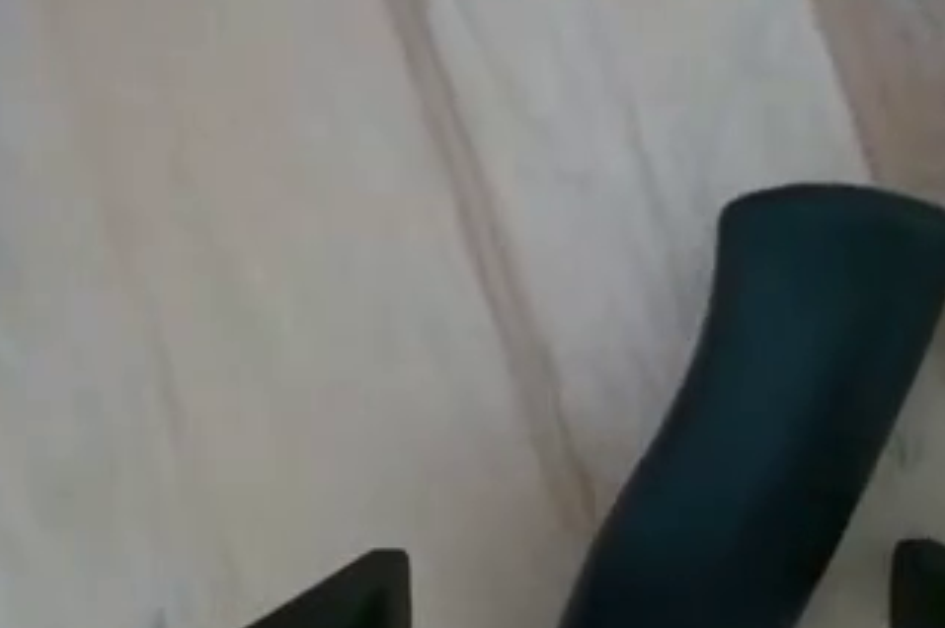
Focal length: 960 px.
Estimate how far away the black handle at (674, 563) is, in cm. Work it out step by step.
Physical size ≈ 2.0 cm
Opposite edges: (602, 529), (795, 620)
Size in pixels = √((795 - 602)² + (620 - 529)²) = 213 px
Depth = focal length · physical size / size in pixels = 960 · 2.0 / 213 = 9.0 cm
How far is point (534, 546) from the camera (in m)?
0.102
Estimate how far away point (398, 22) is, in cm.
10.2
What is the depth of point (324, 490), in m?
0.110
